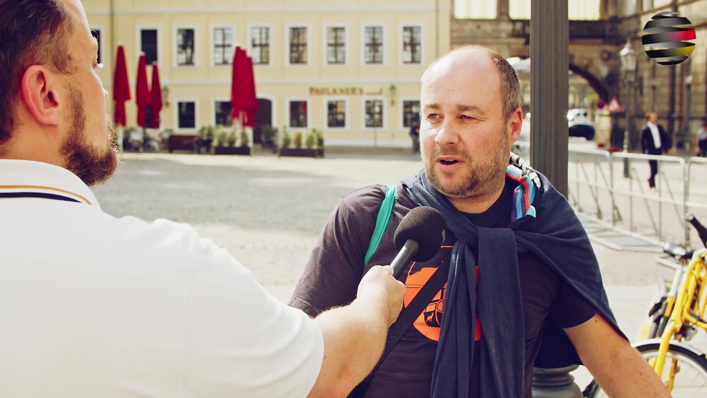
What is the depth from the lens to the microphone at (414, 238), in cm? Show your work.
Edges: (436, 209), (395, 278)
True span across the view ≈ 17.5 cm
Apparent span = √((436 − 395)² + (278 − 209)²) = 80 px
Focal length ≈ 840 px
Depth = focal length × true span / apparent span = 840 × 17.5 / 80 = 183.8 cm
